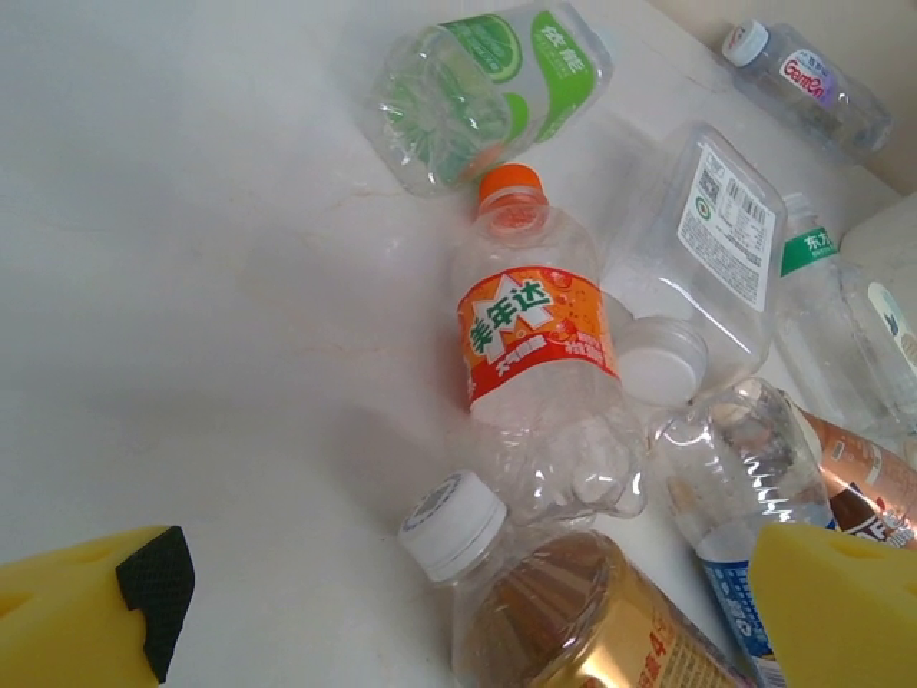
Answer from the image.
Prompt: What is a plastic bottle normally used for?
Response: It is normally used for holding drinks or other liquids.

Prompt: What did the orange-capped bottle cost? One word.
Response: Unknown

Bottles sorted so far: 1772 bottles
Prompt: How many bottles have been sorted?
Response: 1772 bottles have been sorted so far.

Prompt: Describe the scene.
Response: Several plastic bottles lie scattered on a pale, smooth surface, most of them clear and empty-looking. One near the middle has an orange label, and another at the bottom has a gold label and brown contents or coloring. Two yellow gripper fingers show at the lower corners.

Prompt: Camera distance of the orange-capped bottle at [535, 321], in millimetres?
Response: 193

